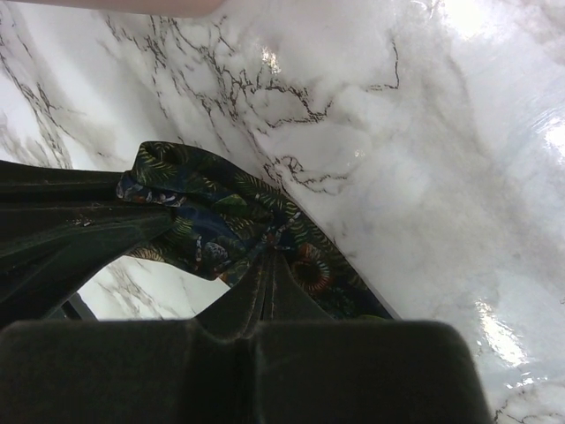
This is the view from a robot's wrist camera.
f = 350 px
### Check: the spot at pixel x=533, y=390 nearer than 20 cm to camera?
Yes

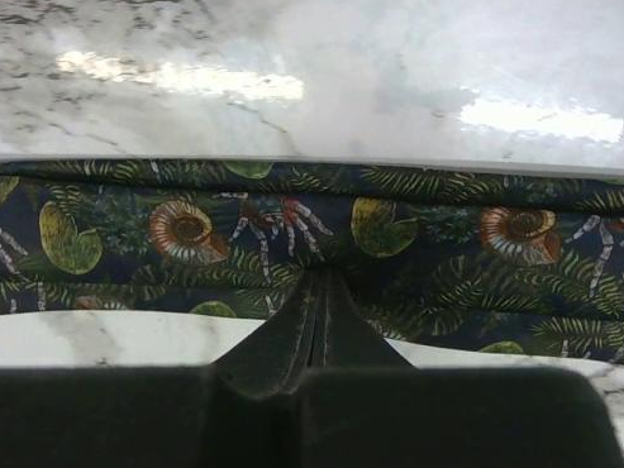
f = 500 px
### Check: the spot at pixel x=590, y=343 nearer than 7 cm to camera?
No

